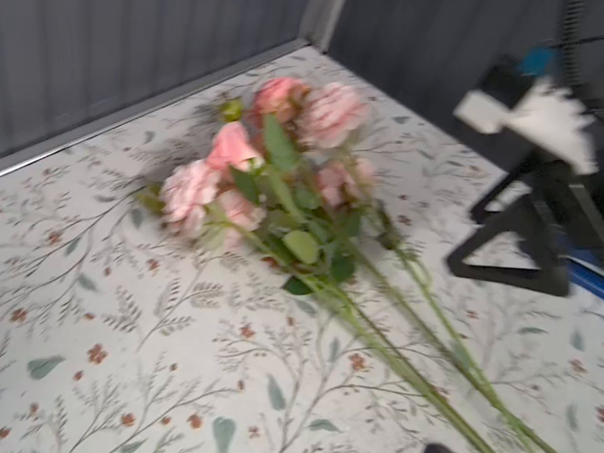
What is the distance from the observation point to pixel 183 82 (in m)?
0.73

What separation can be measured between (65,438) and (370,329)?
304 millimetres

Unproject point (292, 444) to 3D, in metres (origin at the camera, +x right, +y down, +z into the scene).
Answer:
(-0.013, 0.168, 0.424)

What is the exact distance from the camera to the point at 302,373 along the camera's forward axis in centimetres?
46.8

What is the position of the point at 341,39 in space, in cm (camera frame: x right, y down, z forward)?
(6.4, -32.2, 91.6)

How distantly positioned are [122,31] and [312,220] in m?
0.32

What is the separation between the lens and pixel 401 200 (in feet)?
2.19

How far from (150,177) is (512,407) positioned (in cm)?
42.2

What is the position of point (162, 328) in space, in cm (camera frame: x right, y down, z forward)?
(-13.3, 9.0, 44.5)

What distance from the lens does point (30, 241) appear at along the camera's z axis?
0.45 m

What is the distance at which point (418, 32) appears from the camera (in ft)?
2.73

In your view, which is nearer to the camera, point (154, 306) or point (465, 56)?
point (154, 306)

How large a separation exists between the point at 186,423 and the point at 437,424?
224 mm

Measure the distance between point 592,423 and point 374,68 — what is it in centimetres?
57.8

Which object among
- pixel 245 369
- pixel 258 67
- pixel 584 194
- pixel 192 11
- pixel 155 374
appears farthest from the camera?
pixel 258 67

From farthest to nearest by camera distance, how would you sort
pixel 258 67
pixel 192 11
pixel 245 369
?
pixel 258 67, pixel 192 11, pixel 245 369

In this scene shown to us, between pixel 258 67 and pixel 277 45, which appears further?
pixel 277 45

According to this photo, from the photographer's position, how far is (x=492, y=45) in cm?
78.0

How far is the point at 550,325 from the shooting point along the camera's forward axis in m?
0.61

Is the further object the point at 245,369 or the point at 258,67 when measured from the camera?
the point at 258,67

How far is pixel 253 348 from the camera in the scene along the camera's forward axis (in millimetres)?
465

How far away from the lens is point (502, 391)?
532mm

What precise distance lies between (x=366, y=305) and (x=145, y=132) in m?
0.33
